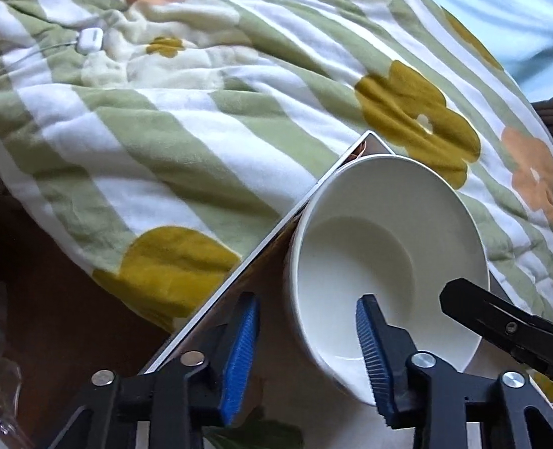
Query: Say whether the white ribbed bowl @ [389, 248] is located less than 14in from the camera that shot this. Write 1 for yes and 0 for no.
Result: 1
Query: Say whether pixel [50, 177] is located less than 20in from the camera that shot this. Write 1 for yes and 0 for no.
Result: 1
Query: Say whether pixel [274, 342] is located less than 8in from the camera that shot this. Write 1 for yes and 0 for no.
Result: 1
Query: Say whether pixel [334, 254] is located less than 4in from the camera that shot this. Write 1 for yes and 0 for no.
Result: 0
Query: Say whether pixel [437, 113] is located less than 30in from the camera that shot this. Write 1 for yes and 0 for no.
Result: 1
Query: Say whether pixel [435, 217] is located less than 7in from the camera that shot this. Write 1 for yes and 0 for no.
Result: 1
